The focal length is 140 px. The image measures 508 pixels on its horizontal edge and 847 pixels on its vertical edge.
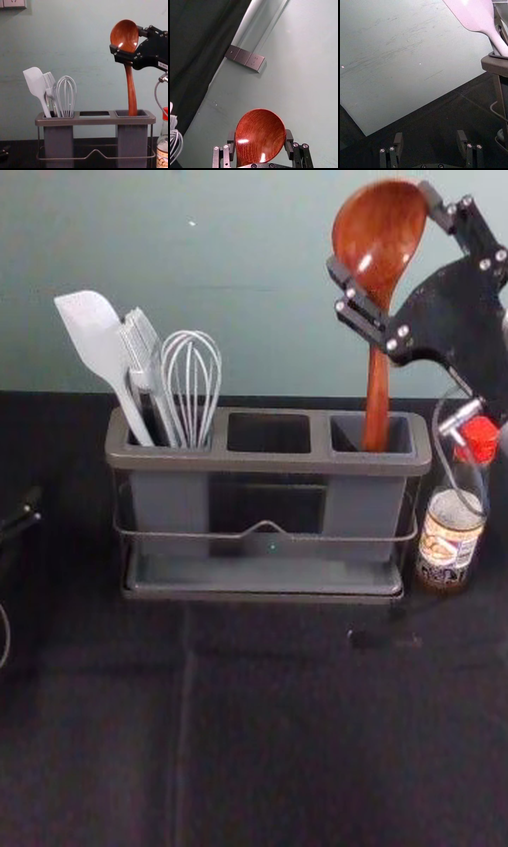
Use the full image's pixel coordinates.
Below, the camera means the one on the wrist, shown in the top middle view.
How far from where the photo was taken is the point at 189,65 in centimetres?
78.7

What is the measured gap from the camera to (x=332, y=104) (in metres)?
0.615

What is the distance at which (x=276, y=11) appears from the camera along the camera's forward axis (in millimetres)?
839

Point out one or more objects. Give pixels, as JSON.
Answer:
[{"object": "bowl", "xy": [259, 136]}]

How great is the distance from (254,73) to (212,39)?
12.85 inches

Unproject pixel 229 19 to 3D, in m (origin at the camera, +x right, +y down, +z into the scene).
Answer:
(-0.150, -0.393, 0.831)

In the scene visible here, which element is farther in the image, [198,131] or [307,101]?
[198,131]

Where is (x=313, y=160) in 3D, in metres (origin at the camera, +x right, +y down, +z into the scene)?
(0.252, 0.325, 0.590)

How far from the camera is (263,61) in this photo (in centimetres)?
76.0

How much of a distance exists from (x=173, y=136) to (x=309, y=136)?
22.43 inches

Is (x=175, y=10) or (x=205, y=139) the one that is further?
(x=205, y=139)

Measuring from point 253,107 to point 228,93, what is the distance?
185 millimetres

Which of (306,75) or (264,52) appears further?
(264,52)

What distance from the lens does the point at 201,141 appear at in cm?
80.9

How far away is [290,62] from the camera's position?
28.86 inches

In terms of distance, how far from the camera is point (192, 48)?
2.508 ft

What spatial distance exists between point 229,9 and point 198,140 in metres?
0.810

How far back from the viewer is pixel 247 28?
88.8 cm
